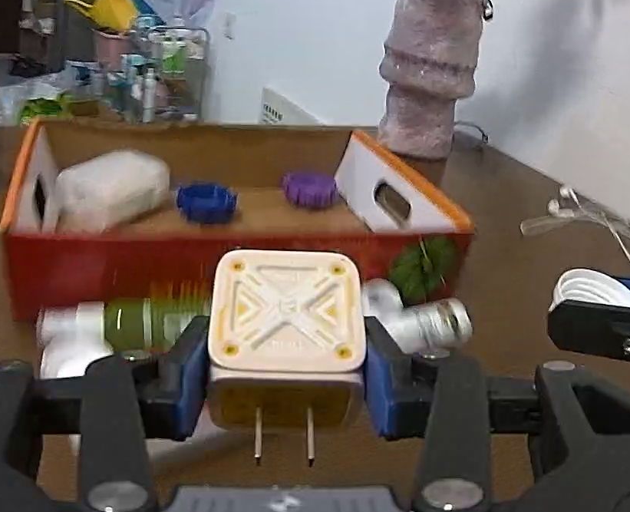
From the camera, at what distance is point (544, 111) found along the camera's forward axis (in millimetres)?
824

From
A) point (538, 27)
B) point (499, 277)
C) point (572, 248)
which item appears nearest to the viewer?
point (499, 277)

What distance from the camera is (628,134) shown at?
0.698 meters

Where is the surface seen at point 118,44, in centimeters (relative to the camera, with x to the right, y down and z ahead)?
(-89.8, -95.4, 238.3)

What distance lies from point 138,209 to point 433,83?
1.430ft

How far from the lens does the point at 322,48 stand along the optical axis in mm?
1411

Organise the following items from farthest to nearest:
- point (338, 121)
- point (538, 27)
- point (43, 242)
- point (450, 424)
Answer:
point (338, 121) → point (538, 27) → point (43, 242) → point (450, 424)

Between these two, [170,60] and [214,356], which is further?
[170,60]

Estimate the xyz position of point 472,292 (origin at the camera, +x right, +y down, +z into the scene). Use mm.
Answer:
(134, 33, 477)

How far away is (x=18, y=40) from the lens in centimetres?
396.0

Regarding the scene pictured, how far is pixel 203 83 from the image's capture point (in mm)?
2178

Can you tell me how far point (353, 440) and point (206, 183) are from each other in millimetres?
297

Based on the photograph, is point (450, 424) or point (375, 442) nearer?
point (450, 424)

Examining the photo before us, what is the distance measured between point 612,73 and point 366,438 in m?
0.654

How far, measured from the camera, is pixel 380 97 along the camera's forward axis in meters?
1.221

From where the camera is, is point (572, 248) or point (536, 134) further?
point (536, 134)

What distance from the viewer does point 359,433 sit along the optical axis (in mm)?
315

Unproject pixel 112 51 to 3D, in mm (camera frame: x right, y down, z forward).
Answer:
(-951, -944, 2450)

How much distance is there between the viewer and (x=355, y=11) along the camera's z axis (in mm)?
1268

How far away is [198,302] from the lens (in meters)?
0.353

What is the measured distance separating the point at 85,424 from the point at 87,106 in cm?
259.0

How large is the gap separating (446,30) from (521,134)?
10.53 inches

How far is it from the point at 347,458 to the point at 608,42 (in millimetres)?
696
